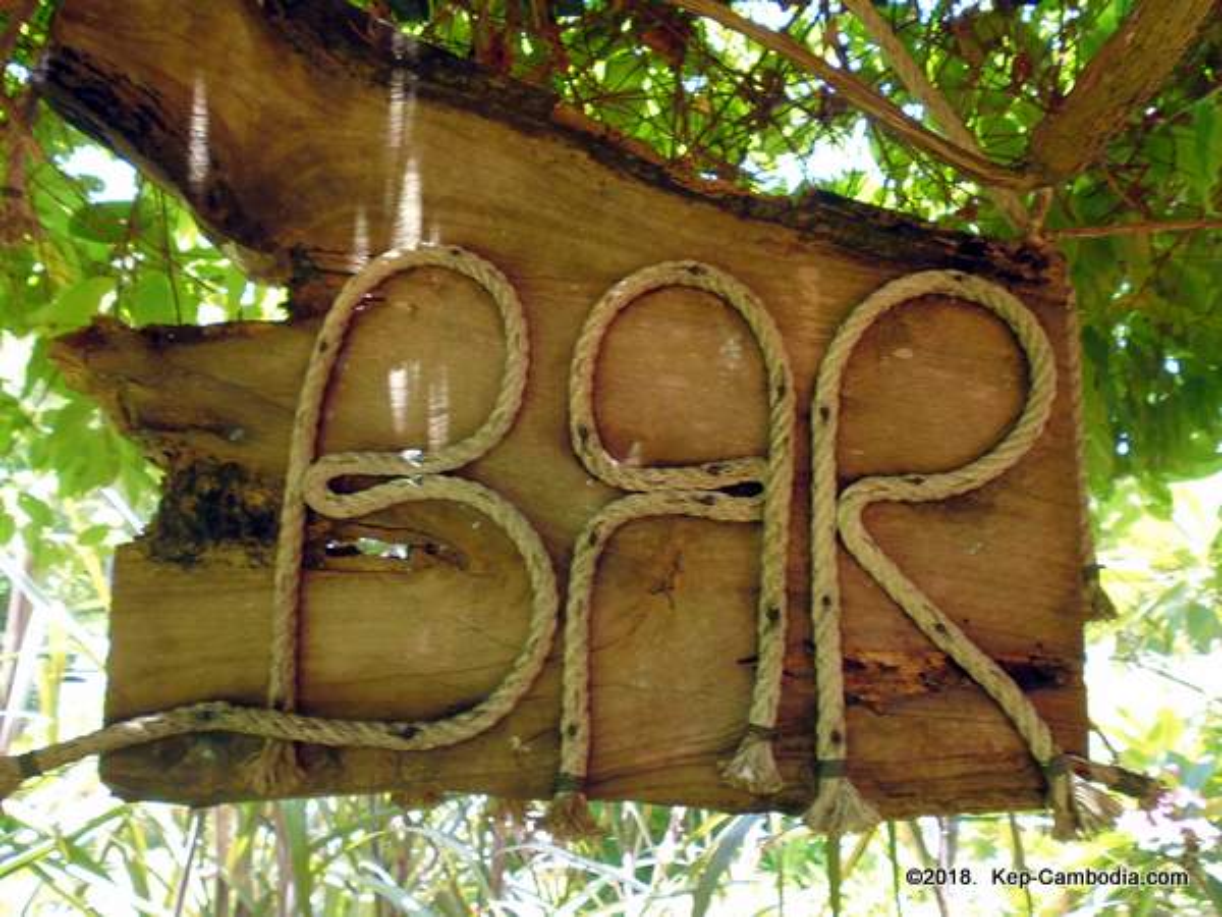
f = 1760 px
- In this image, which is closer: the pale hemp rope seen at (679, 502) or the green leaf seen at (74, 304)?
A. the pale hemp rope
B. the green leaf
- A.
- From where this photo was taken, how far away is the frayed rope end seen at (840, 807)?
A. 50cm
B. 105cm
- B.
- Straight-line distance, the frayed rope end seen at (840, 807) to the pale hemp rope seen at (679, 502)?
A. 12cm
B. 21cm
- B.
- Where along the depth axis is pixel (552, 373), counting from the camera?
A. 57cm
B. 29cm
C. 115cm
D. 229cm
- C.
- What distance separates pixel (756, 498) from the camera?
A. 112cm
B. 68cm
- A.
- Range to pixel (108, 100)?
A. 112cm
B. 65cm
- A.
